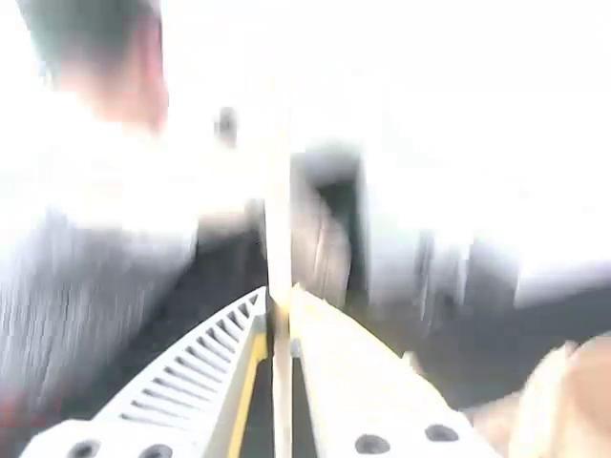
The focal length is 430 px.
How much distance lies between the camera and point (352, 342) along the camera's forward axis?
104 mm

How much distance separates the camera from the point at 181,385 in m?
0.088

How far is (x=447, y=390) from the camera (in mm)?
450

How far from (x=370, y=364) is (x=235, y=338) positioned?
0.033 metres

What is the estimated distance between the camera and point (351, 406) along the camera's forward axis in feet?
0.273

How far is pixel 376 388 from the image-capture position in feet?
0.290

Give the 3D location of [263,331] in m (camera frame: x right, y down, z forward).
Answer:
(-0.011, 0.028, 0.116)

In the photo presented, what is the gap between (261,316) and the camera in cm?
11.4

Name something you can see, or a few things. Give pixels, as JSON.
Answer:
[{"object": "chopstick", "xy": [278, 230]}]

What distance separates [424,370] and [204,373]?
44.1 centimetres

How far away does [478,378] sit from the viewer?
18.01 inches

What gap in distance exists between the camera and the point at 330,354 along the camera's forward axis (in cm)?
9.9

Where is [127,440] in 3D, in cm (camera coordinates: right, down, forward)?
(-2.9, 3.5, 7.1)

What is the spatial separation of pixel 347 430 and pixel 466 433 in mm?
20

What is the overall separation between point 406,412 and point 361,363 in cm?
1.7
